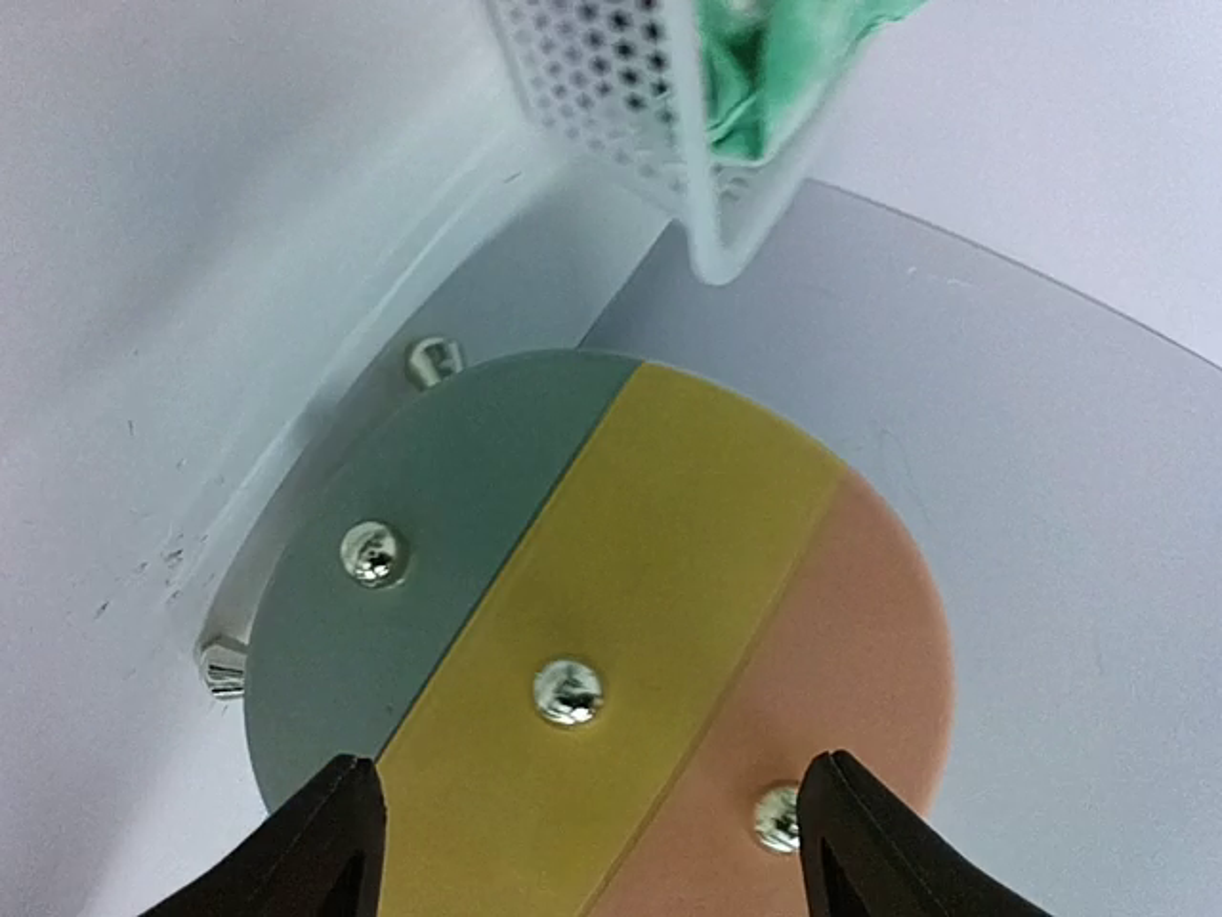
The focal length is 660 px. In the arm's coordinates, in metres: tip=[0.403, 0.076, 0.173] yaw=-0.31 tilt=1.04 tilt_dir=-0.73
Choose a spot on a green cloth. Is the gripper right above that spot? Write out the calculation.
Green cloth: pixel (774, 52)
Spot straight below the gripper: (102, 414)
Gap right in the picture: about 0.160 m
Gap up in the picture: about 0.068 m
Picture right, in the arm's axes = (cos(yaw), sin(yaw)) = (cos(-0.31), sin(-0.31)) = (0.952, -0.305)
Picture up, in the arm's axes = (-sin(yaw), cos(yaw)) = (0.305, 0.952)
Move = gap right * picture right + gap up * picture up = 0.160 * (0.952, -0.305) + 0.068 * (0.305, 0.952) = (0.173, 0.016) m
Goal = tip + move = (0.403, 0.076) + (0.173, 0.016) = (0.576, 0.092) m
Length of the move = sqrt(0.173^2 + 0.016^2) = 0.174 m
Lined up (within 0.02 m)? 0.174 >= 0.02, so no
